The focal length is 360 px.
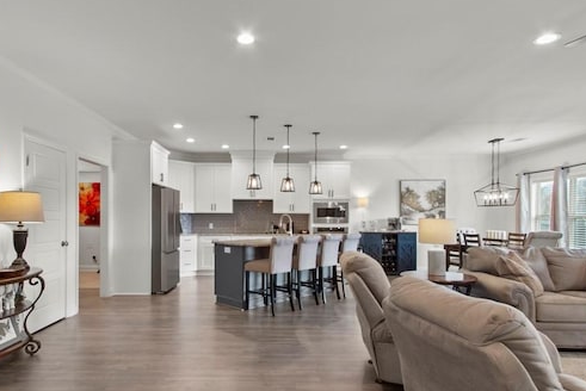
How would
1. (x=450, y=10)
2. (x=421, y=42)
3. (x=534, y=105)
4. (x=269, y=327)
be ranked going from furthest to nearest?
(x=534, y=105) > (x=269, y=327) > (x=421, y=42) > (x=450, y=10)

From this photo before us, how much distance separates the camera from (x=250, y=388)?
8.66ft

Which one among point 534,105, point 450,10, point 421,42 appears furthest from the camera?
point 534,105

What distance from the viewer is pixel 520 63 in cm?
357

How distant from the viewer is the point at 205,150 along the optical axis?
794cm

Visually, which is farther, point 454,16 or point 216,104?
point 216,104

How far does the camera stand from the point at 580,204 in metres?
6.77

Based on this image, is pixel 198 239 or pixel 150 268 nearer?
pixel 150 268

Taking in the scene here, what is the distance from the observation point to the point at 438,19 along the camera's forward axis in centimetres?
274

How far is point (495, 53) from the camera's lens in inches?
131

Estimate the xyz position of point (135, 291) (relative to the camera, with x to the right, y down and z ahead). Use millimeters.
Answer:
(-2591, 1582, 5775)

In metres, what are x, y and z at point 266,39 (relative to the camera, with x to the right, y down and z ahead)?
(-0.22, -1.26, 2.98)

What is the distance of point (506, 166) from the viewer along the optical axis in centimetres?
877

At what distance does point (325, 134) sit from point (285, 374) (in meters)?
4.44

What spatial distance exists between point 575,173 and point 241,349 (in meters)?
6.87

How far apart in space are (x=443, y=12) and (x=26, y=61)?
11.9ft

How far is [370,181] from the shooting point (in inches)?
346

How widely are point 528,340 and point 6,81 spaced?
4.47m

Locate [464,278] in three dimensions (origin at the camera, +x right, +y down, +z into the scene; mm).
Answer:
(1784, 871, 3831)

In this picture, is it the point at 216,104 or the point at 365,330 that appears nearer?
the point at 365,330

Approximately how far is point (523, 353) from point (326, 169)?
281 inches

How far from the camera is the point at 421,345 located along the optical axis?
1.50 m

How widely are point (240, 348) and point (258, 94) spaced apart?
2815 millimetres
